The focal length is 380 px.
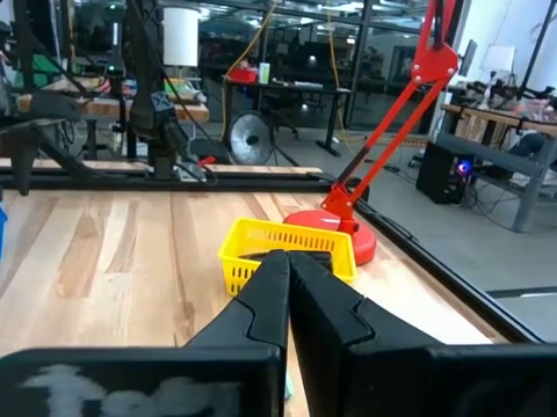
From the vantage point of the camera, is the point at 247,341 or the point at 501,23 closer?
the point at 247,341

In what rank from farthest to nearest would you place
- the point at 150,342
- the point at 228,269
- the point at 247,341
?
the point at 228,269 → the point at 150,342 → the point at 247,341

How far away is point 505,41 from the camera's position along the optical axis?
3189 millimetres

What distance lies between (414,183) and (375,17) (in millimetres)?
1605

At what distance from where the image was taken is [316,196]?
0.785 meters

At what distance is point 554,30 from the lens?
3.038 metres

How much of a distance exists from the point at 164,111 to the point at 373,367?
2.164ft

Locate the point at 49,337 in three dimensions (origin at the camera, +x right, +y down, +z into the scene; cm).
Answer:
(-21.5, 12.1, 34.0)

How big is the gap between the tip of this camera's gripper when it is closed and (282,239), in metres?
0.393

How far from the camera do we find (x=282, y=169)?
2.964 feet

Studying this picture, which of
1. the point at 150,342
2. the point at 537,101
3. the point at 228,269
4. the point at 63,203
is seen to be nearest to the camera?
the point at 150,342

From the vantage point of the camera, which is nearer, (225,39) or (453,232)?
(453,232)

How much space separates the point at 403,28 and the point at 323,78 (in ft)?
3.055

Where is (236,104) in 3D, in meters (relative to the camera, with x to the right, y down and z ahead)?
(-0.380, -0.923, 3.335)

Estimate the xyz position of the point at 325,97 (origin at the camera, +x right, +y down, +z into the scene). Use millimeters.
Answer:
(440, -1049, 3590)

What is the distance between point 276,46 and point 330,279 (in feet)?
11.872

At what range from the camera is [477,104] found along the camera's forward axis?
2516mm

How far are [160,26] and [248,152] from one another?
2654 millimetres

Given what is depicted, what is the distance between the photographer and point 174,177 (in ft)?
2.380

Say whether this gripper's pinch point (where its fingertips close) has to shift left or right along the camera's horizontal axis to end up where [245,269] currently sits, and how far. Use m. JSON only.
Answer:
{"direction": "left", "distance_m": 0.042}

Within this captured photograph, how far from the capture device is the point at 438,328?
428 millimetres

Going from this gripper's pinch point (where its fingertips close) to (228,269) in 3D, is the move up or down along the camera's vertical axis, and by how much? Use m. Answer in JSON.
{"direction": "down", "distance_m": 0.049}

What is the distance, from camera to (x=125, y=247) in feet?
1.663

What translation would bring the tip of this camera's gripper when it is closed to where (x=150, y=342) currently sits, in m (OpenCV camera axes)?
(-0.128, 0.110, 0.244)

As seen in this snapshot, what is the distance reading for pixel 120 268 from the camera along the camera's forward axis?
1.504 feet

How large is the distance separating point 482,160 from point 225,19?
237.4cm

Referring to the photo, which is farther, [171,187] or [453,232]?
[453,232]
